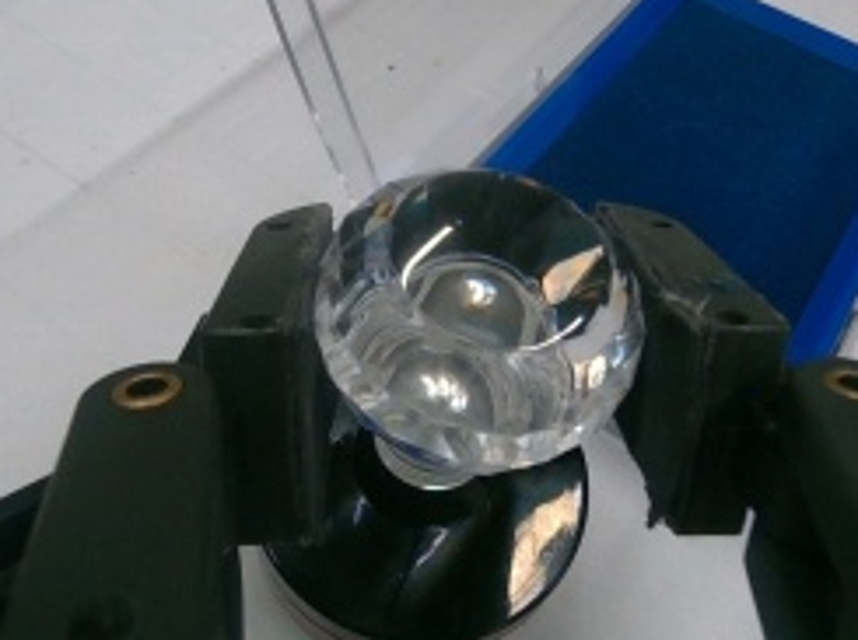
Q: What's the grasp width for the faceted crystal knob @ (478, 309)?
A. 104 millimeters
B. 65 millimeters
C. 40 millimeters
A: C. 40 millimeters
